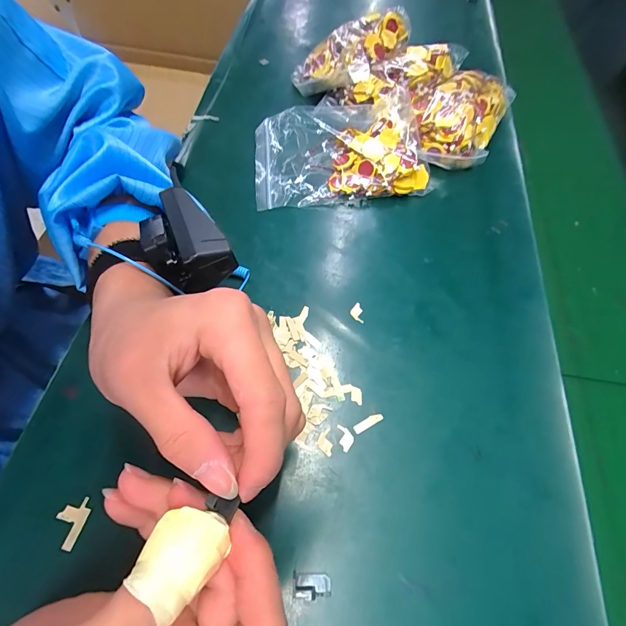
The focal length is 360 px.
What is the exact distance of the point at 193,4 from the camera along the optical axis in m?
0.90

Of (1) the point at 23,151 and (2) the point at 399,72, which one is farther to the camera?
(2) the point at 399,72

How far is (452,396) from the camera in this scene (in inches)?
10.25

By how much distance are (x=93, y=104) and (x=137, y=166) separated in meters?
0.07

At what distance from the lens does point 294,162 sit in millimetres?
366

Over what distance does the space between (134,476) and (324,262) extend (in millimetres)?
211

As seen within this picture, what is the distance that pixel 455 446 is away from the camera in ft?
0.79

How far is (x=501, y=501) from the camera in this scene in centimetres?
22.6

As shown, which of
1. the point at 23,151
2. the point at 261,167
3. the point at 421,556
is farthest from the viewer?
the point at 261,167

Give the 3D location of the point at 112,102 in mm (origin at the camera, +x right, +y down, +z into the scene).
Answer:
(-155, -163, 279)

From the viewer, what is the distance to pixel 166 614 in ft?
0.40

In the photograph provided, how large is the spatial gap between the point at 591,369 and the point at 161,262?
328 millimetres

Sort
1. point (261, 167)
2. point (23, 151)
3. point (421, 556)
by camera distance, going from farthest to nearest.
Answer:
1. point (261, 167)
2. point (23, 151)
3. point (421, 556)

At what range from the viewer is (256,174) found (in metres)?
0.36

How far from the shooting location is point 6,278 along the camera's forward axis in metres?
0.26

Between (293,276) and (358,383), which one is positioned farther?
(293,276)

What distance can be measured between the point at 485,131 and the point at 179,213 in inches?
12.41

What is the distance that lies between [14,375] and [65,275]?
0.501 ft

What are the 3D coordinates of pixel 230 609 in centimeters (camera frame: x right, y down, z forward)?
(-3.2, 11.6, 14.1)

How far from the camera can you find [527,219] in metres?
0.34

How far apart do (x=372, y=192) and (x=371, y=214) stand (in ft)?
0.07

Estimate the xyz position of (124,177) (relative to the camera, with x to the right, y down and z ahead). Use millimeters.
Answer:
(-122, -88, 234)
